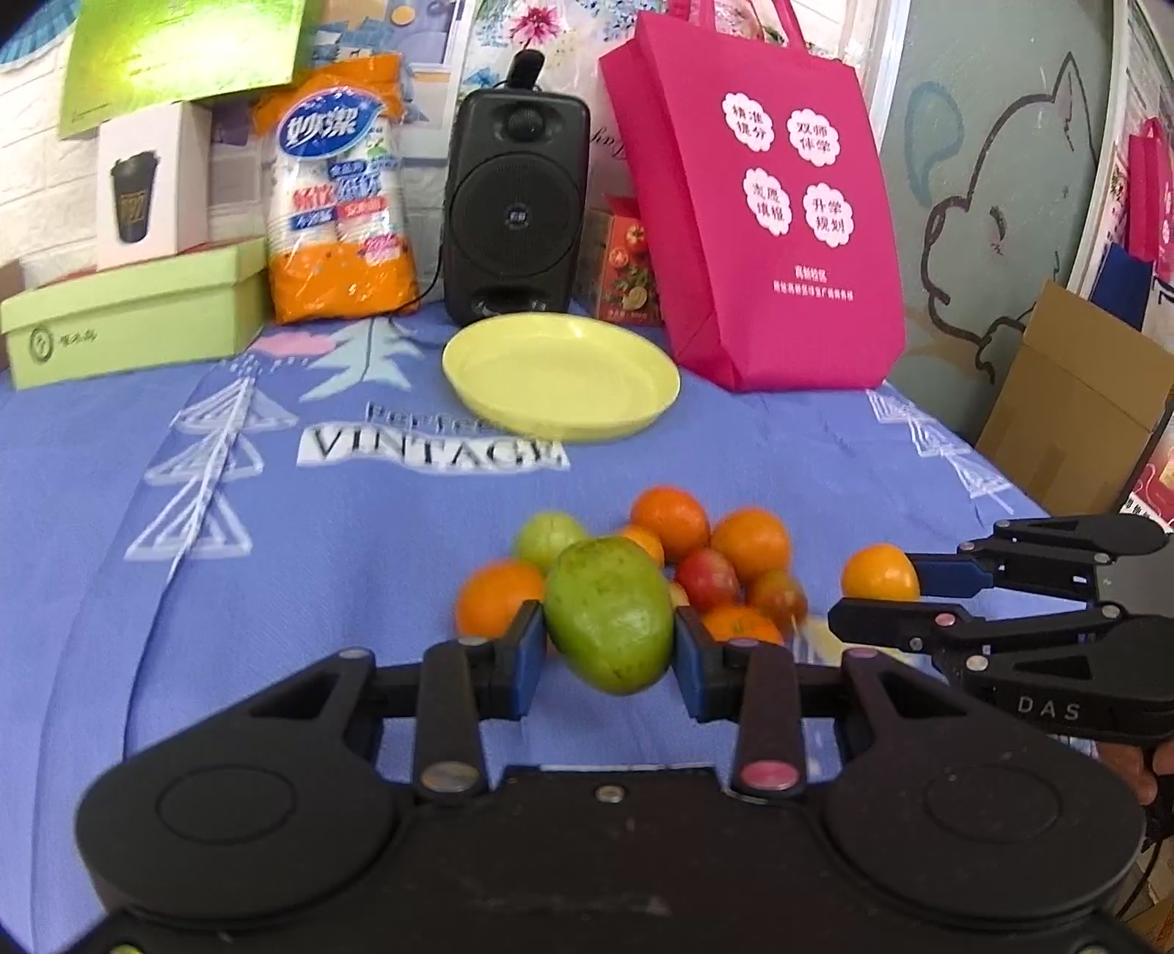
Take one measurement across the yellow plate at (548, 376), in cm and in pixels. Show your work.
True size ~ 17.8 cm
Edges: (442, 361), (677, 394)
Size in the image = sqrt((677 - 442)**2 + (394 - 361)**2) = 237 px
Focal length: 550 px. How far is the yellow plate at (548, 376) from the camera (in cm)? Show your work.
Distance from the camera = focal length * true size / size in the image = 550 * 17.8 / 237 = 41.3 cm
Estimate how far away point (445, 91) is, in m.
0.44
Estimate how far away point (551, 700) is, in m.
0.20
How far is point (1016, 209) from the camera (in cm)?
76.6
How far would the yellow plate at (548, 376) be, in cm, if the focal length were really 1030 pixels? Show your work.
Distance from the camera = focal length * true size / size in the image = 1030 * 17.8 / 237 = 77.4 cm
